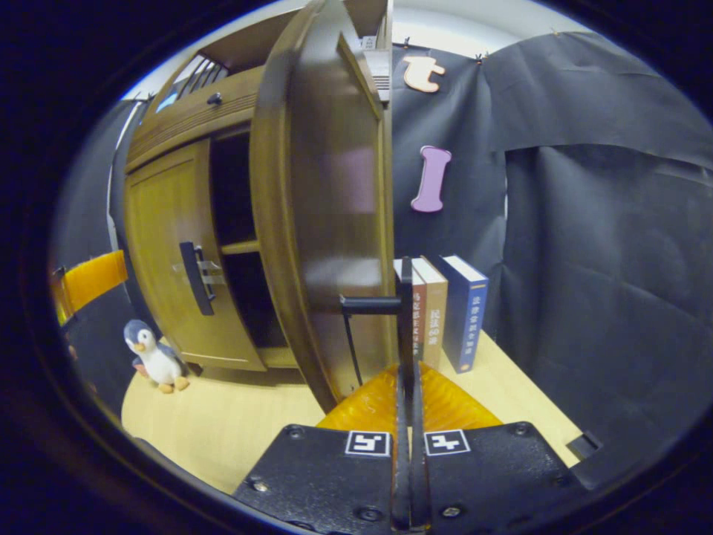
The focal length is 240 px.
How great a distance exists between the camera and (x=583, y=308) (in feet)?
1.479

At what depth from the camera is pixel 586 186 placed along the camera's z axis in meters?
0.379

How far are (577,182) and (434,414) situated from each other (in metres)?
0.745

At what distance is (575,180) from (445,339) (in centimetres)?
63.9

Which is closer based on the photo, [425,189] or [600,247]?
[600,247]

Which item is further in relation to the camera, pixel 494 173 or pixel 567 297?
pixel 494 173

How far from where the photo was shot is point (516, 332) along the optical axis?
0.857 meters

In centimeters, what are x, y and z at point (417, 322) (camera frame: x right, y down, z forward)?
(11.6, 12.2, 44.4)

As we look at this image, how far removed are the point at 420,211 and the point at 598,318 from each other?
823 millimetres

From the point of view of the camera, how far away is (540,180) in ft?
1.872

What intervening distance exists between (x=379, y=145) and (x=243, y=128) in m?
0.222

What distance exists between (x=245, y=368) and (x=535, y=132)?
1144 mm

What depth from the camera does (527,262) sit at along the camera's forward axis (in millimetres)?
765

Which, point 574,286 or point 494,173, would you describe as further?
point 494,173

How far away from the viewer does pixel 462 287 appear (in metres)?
0.426

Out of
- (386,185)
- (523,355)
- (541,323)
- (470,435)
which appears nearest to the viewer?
(470,435)

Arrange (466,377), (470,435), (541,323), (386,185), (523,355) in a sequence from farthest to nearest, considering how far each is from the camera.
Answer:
(523,355) → (541,323) → (466,377) → (386,185) → (470,435)

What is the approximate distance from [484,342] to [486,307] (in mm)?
564

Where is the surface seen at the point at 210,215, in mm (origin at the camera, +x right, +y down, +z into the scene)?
(-238, -92, 320)

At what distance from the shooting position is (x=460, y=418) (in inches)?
2.77

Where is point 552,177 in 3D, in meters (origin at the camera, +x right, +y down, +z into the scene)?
(0.578, -0.329, 0.490)

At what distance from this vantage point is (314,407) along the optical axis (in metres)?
0.447

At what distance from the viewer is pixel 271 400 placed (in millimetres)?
470
